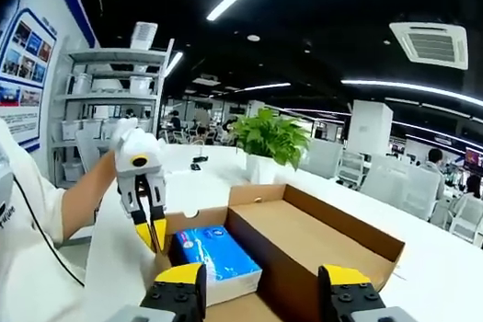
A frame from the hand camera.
**Question:** To pick up the plant, how wide is it across in inches? Just the number.
**Answer:** 7.4

**Question:** How long does the plant measure from end to end in inches? Just the number.
**Answer:** 12.3

**Question:** Depth to the box seen at [208, 245], please. (in inches) Just the number.
**Answer:** 11.5

